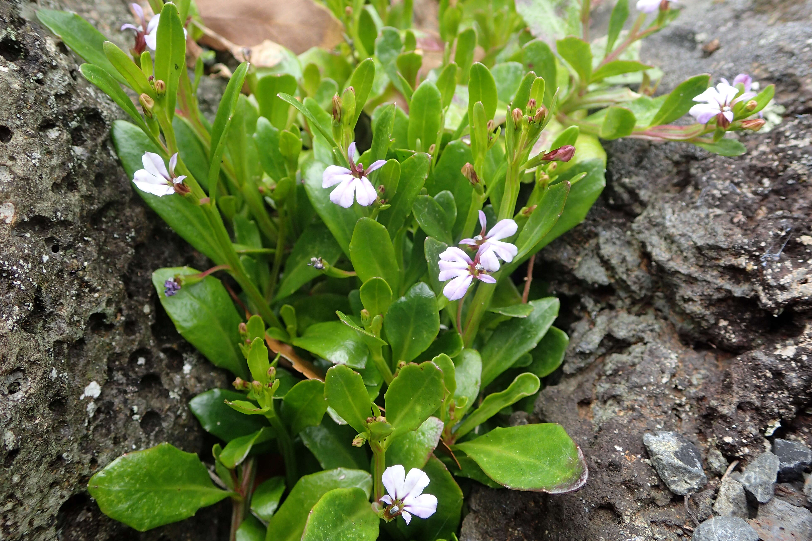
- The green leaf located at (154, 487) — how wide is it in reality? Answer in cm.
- 2.3 centimetres
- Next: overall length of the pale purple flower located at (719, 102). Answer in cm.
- 2.1 centimetres
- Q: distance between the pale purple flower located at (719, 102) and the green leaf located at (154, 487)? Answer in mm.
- 206 millimetres
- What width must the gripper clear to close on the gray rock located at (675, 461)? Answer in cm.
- 1.3 centimetres
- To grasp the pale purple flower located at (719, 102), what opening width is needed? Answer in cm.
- 1.3 centimetres
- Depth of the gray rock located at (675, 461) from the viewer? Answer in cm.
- 17.7 centimetres
